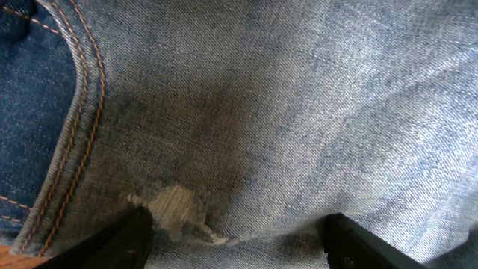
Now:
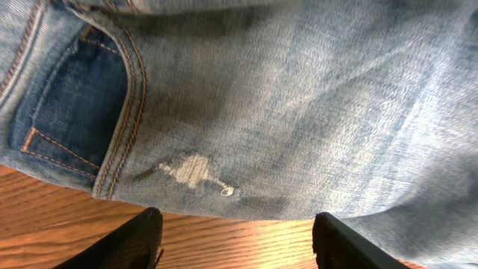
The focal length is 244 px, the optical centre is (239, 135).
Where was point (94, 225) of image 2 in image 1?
out of view
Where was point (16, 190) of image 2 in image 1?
out of view
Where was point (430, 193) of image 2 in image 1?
out of view
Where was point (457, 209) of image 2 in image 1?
out of view
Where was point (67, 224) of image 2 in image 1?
out of view
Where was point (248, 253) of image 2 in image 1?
out of view
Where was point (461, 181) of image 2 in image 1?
out of view
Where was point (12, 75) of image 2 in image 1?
out of view
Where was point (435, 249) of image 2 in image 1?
out of view
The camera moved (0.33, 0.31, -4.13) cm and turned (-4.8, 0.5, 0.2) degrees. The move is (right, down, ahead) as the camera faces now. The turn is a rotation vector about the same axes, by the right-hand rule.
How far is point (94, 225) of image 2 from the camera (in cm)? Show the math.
In image 1: out of view, so can't triangulate
Depth ≈ 15.7 cm
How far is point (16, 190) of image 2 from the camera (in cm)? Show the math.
In image 1: out of view, so can't triangulate
Depth ≈ 14.7 cm
